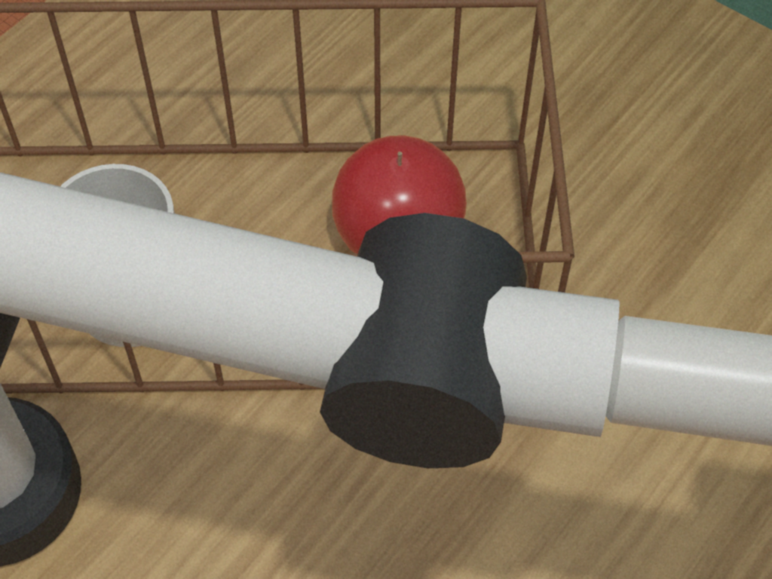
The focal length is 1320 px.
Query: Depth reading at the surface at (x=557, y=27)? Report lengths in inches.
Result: 37 in.
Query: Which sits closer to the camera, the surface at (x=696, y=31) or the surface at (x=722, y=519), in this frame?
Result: The surface at (x=722, y=519).
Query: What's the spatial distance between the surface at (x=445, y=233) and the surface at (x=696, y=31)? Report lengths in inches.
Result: 20 in.
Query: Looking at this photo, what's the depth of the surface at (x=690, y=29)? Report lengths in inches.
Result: 36 in.
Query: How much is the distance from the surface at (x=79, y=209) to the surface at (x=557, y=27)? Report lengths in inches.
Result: 21 in.
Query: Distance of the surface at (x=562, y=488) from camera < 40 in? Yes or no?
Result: Yes.
